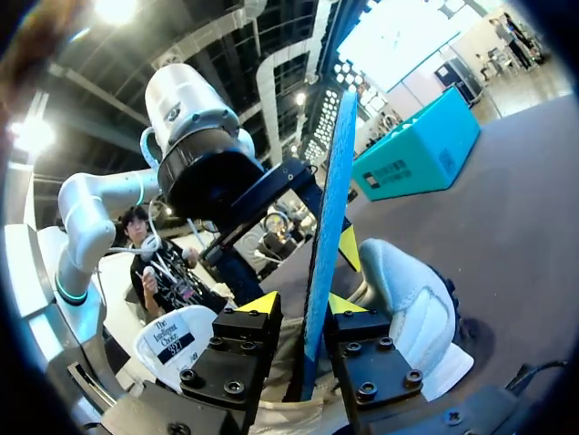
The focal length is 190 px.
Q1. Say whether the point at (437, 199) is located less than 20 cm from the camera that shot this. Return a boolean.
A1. false

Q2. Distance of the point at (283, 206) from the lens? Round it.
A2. around 362 cm

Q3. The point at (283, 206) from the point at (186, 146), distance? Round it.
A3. around 352 cm

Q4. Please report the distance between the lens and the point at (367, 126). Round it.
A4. around 568 cm

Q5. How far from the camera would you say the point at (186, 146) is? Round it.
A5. around 11 cm

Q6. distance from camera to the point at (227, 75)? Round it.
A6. around 410 cm

